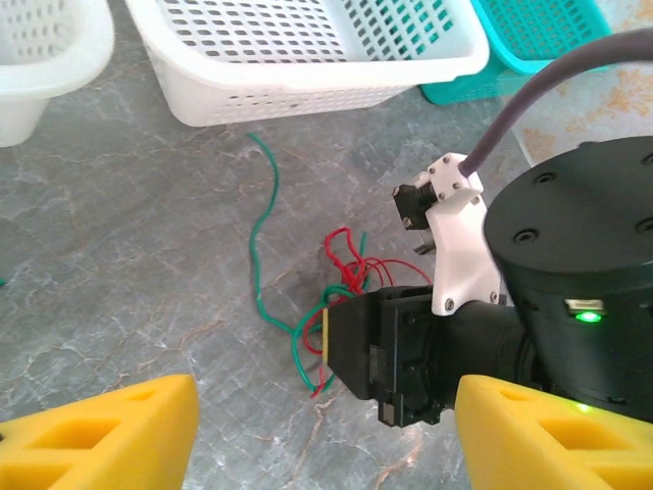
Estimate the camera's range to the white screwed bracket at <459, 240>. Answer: About 19.7 cm
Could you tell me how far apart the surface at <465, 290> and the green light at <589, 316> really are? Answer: About 9.7 cm
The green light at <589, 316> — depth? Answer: About 9.6 cm
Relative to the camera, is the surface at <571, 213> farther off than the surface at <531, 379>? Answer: No
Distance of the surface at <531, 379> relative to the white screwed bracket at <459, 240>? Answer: About 7.5 cm
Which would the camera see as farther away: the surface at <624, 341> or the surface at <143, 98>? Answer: The surface at <143, 98>
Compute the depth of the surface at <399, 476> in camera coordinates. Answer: About 27.9 cm
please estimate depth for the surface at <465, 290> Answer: About 19.3 cm
